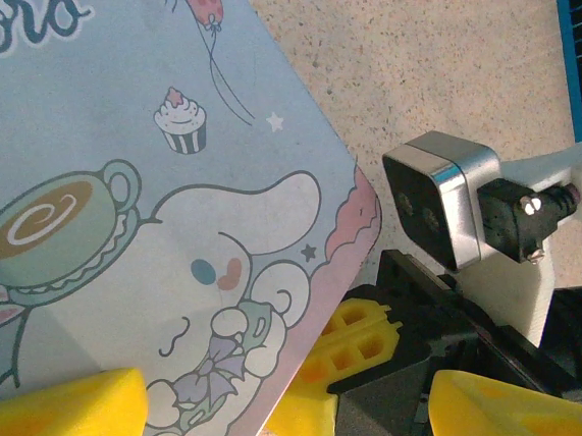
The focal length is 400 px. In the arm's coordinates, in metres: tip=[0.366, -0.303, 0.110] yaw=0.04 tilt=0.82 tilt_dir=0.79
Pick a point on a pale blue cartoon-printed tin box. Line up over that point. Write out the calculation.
Pale blue cartoon-printed tin box: pixel (108, 204)
Going straight down, the gripper lands at: (235, 368)
Offset right in the image ≈ -0.034 m
Offset up in the image ≈ 0.043 m
Image right, in the arm's axes = (cos(yaw), sin(yaw)) = (cos(0.04), sin(0.04)) = (0.999, 0.040)
Image up, in the arm's axes = (-sin(yaw), cos(yaw)) = (-0.040, 0.999)
Move = offset right · image right + offset up · image up = -0.034 · (0.999, 0.040) + 0.043 · (-0.040, 0.999) = (-0.036, 0.042) m
Goal = tip + move = (0.366, -0.303) + (-0.036, 0.042) = (0.330, -0.261) m
Distance to move = √((-0.036)² + 0.042²) = 0.055 m
Already lined up (within 0.02 m)? 0.055 ≥ 0.02, so no
